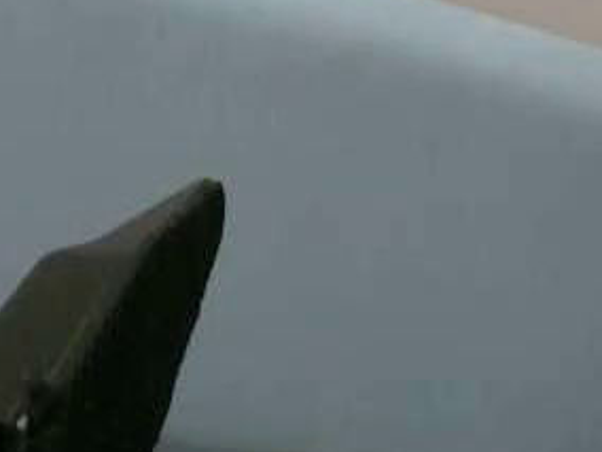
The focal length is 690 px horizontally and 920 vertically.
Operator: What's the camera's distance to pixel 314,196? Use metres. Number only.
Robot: 0.679
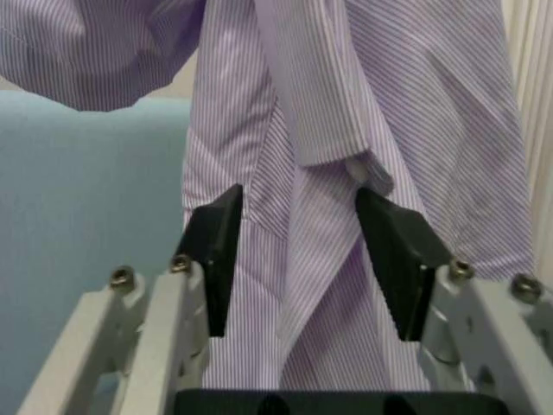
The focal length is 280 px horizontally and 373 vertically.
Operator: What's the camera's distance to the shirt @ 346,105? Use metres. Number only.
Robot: 0.126
